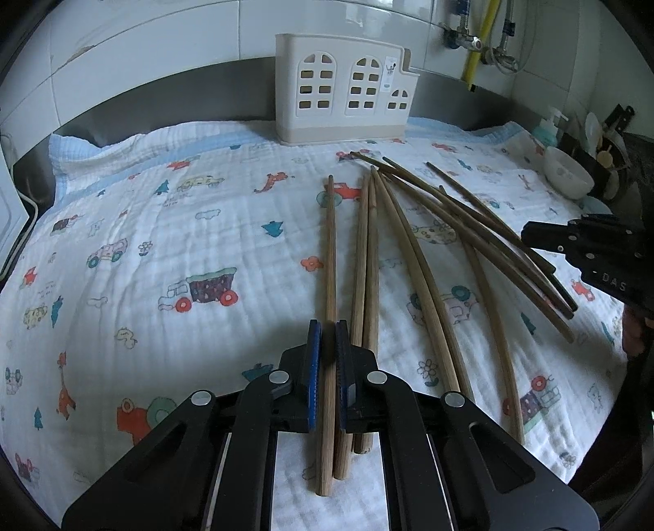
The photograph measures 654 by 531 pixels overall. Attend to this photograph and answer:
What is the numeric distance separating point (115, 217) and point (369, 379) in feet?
0.873

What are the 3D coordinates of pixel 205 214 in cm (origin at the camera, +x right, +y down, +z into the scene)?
(-10.1, -4.1, 18.6)

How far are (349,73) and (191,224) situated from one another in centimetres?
23.3

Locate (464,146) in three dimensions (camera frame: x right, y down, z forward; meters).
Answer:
(0.233, -0.202, 0.353)

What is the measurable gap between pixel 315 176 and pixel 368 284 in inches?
5.19

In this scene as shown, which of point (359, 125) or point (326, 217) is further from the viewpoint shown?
point (359, 125)

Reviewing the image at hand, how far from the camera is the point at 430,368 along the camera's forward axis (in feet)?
0.387

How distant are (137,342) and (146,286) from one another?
0.137ft

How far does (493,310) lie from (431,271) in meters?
0.051

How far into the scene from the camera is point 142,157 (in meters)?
0.254

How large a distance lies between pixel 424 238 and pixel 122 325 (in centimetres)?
22.2

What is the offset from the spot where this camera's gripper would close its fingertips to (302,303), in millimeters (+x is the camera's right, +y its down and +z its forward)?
(-15, -13, 10)

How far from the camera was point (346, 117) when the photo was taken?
272 millimetres

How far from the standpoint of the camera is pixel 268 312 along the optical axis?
13.5 centimetres

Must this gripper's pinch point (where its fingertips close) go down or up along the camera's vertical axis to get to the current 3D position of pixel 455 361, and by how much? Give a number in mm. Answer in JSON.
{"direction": "down", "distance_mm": 19}

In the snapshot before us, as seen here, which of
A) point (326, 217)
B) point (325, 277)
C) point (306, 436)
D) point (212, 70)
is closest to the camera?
point (306, 436)

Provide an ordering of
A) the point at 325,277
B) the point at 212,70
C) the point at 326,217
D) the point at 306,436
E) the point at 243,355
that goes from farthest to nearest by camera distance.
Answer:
the point at 212,70 → the point at 326,217 → the point at 325,277 → the point at 243,355 → the point at 306,436

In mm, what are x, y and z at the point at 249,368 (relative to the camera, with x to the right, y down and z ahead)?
(-40, 52, 113)

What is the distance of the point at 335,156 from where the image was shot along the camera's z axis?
265 millimetres

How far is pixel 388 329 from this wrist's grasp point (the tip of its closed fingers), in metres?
0.033

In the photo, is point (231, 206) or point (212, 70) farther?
point (212, 70)

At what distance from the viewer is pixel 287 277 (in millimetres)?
151

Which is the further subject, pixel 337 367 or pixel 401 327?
pixel 401 327

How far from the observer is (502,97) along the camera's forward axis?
40.5 centimetres

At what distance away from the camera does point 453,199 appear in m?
0.211

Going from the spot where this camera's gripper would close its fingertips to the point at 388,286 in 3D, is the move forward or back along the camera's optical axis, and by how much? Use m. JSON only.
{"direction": "forward", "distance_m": 0.021}

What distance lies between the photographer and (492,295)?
0.147m
